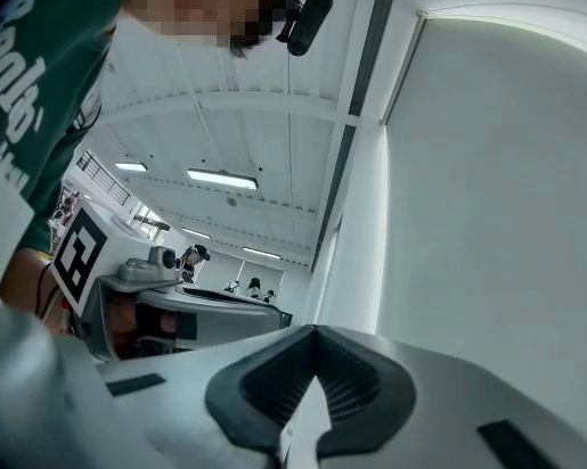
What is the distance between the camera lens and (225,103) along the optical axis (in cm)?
138.3

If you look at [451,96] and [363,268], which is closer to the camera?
[451,96]

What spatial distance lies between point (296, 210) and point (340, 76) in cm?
214.4

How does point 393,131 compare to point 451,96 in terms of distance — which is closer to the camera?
point 451,96

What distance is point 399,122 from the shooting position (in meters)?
0.736

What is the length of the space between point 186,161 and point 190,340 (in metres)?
3.305

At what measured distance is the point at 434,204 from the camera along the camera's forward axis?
35.8 centimetres

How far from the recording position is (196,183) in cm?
319.3

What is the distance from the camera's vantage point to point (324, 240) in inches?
128.83

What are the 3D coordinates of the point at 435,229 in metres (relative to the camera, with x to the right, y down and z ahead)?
(0.344, -0.014, 0.336)

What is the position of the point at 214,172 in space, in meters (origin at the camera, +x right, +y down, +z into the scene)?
(-1.097, -0.848, 2.257)

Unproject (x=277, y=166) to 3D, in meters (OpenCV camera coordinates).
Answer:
(-0.228, -0.909, 2.250)

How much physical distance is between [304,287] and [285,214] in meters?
3.310

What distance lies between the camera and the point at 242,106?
1384 millimetres

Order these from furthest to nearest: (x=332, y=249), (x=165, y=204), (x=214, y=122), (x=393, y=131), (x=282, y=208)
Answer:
(x=165, y=204)
(x=282, y=208)
(x=332, y=249)
(x=214, y=122)
(x=393, y=131)

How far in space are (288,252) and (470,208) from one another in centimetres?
439.2

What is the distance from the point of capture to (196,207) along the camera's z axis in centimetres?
417.3

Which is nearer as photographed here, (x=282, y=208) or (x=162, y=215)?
(x=282, y=208)

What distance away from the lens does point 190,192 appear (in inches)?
133.31

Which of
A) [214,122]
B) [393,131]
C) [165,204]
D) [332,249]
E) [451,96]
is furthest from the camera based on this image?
[165,204]

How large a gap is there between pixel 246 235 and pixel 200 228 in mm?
1599

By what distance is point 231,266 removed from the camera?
6246 mm

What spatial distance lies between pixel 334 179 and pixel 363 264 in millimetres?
1688
